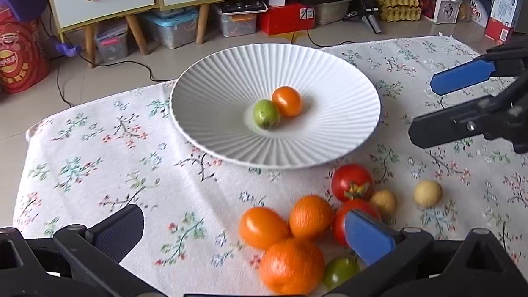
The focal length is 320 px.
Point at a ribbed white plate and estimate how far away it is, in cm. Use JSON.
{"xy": [212, 83], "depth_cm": 34.4}
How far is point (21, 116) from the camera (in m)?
0.91
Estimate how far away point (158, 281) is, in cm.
20.7
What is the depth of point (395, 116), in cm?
34.2
